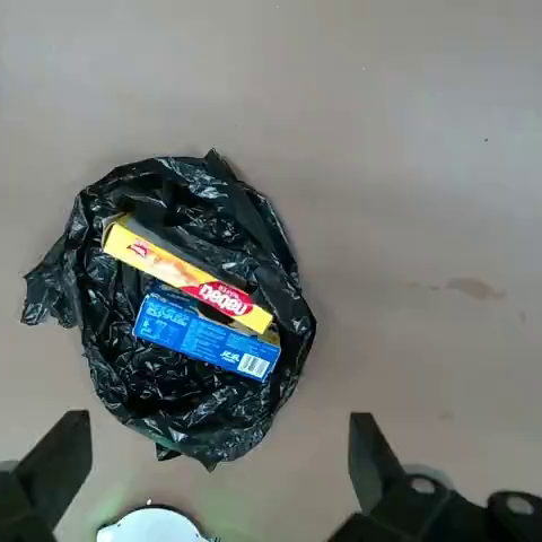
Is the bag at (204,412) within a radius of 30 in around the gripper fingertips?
Yes.
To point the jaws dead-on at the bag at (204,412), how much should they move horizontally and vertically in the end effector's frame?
Left 2.0 in, down 7.0 in.
